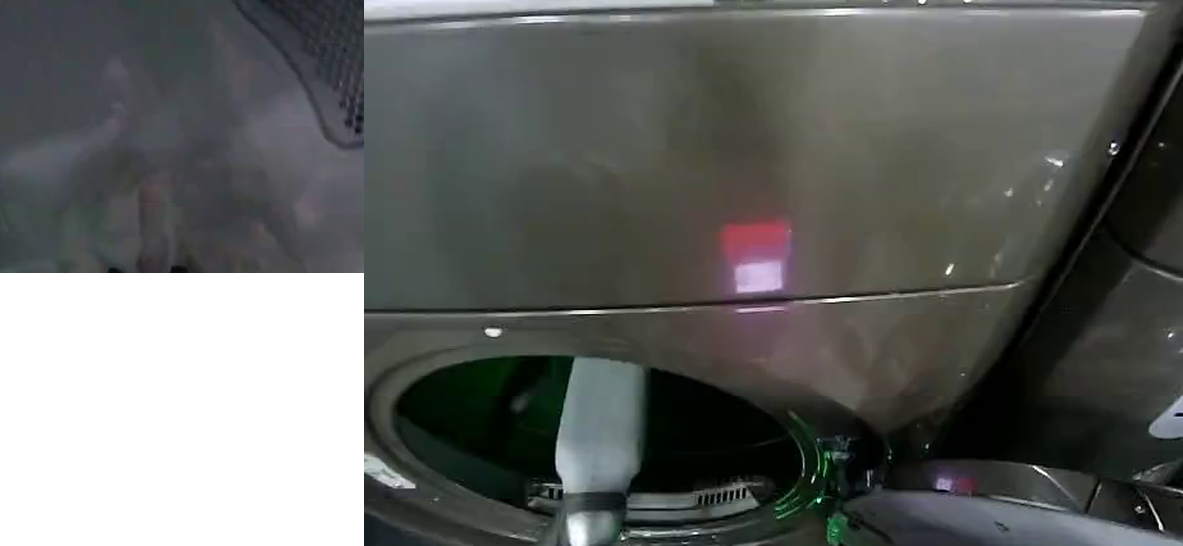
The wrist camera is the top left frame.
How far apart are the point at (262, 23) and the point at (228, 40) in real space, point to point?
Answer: Around 0.6 inches
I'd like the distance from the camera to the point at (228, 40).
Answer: Around 6.2 inches
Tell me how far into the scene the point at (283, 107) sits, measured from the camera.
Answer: Around 6.3 inches
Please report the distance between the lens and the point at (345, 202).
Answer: Around 6.4 inches
